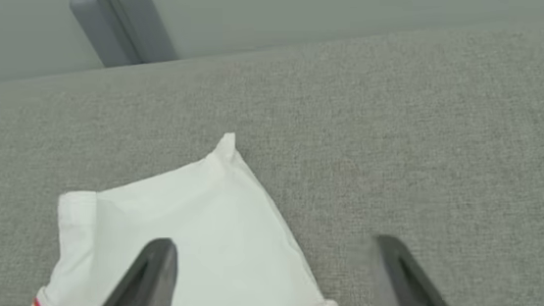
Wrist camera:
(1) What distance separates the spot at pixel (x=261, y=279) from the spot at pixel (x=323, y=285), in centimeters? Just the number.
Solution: 3.1
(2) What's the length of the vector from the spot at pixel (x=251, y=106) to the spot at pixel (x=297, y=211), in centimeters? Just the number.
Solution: 8.6
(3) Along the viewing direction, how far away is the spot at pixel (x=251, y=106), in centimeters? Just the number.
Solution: 31.0
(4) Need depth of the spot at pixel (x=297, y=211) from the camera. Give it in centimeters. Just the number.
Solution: 25.4
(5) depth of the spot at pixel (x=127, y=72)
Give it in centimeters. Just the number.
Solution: 36.4
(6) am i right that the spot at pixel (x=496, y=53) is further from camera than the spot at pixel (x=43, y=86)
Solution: Nope.
